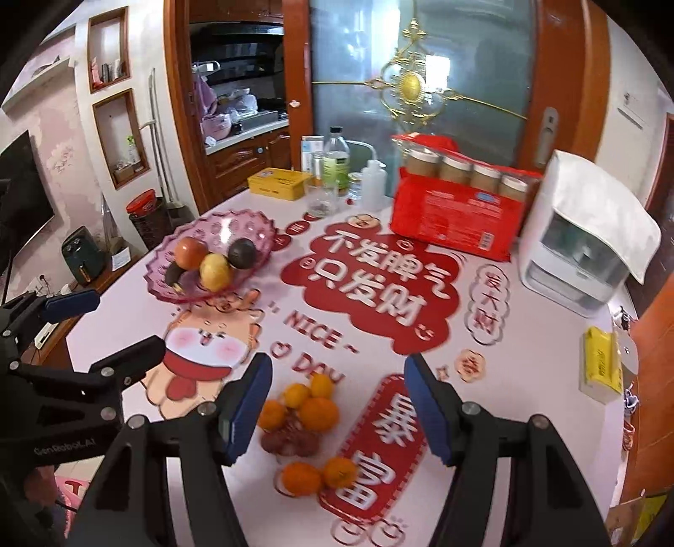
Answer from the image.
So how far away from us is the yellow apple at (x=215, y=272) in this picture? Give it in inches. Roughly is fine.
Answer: 16 in.
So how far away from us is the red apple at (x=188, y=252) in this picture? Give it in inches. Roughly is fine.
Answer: 16 in.
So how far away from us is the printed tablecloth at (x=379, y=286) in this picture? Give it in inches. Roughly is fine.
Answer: 18 in.
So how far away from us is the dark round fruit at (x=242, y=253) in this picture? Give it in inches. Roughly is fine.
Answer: 17 in.
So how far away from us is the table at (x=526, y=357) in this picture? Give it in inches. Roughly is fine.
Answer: 13 in.
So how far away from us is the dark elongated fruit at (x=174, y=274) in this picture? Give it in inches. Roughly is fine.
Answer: 16 in.
